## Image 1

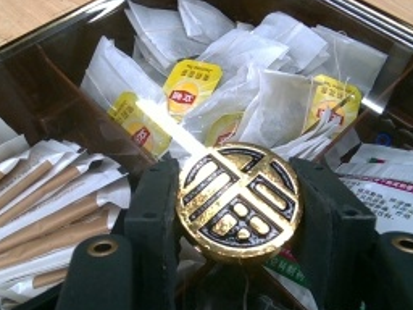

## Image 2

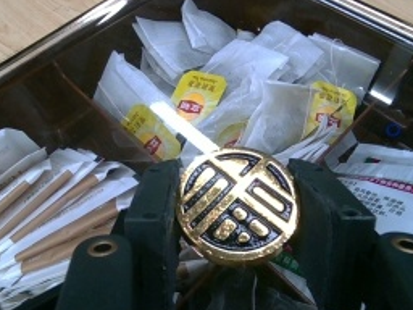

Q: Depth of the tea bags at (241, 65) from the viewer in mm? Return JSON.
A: {"result_mm": 174}
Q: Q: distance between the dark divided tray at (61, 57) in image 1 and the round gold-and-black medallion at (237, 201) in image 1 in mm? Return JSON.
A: {"result_mm": 124}
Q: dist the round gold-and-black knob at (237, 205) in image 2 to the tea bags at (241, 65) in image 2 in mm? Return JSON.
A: {"result_mm": 102}
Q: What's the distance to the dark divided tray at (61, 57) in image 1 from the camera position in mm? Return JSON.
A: {"result_mm": 165}
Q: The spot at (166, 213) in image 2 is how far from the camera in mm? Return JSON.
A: {"result_mm": 75}
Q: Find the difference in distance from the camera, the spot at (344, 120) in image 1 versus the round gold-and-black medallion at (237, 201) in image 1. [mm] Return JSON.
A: {"result_mm": 57}
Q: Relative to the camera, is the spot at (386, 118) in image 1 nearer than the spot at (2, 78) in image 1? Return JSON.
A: {"result": false}
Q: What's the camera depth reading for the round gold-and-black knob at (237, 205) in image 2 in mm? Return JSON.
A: {"result_mm": 91}
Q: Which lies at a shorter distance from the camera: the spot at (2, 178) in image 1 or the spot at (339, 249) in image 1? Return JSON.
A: {"result": "spot at (339, 249) in image 1"}
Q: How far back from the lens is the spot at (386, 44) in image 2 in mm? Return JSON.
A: {"result_mm": 175}
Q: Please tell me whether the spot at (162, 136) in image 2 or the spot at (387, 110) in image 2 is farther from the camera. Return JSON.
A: {"result": "spot at (387, 110) in image 2"}
